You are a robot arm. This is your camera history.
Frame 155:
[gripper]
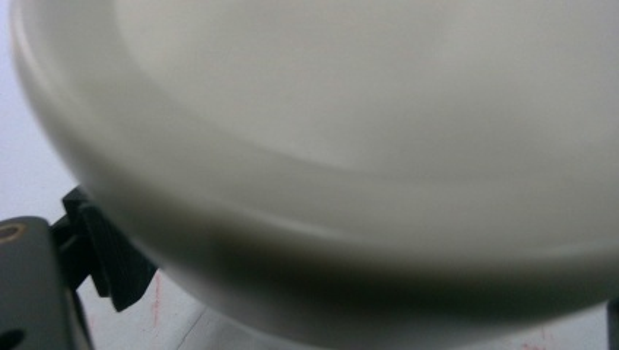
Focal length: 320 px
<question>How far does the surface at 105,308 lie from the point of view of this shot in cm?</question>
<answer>~11.9 cm.</answer>
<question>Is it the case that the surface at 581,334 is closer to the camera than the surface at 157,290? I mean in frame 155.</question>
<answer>Yes.</answer>
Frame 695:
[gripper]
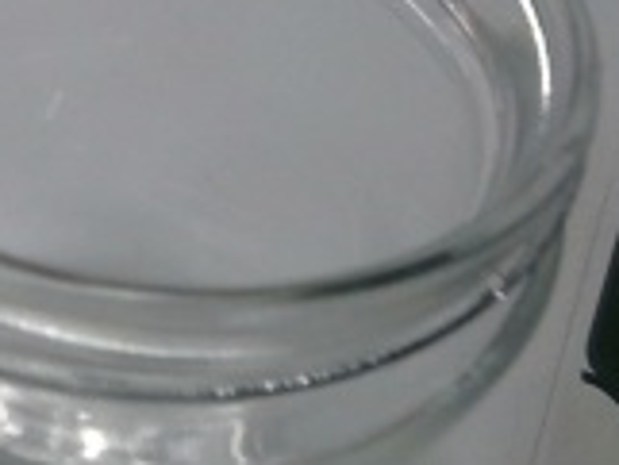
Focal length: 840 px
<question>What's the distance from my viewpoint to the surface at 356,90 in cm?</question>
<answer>~21.9 cm.</answer>
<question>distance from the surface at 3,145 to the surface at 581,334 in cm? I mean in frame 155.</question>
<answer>~24.9 cm.</answer>
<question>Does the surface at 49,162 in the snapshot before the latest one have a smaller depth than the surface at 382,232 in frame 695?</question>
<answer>Yes.</answer>
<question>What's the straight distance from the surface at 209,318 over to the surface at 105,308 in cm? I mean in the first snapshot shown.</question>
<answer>~4.1 cm.</answer>
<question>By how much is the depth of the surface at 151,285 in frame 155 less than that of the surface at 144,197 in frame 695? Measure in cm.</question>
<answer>6.0 cm.</answer>
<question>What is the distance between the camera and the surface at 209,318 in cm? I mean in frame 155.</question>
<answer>~11.5 cm.</answer>
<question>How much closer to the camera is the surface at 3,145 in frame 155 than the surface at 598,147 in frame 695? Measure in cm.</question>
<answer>8.7 cm.</answer>
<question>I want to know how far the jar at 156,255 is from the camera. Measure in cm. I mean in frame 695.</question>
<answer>~17.6 cm.</answer>
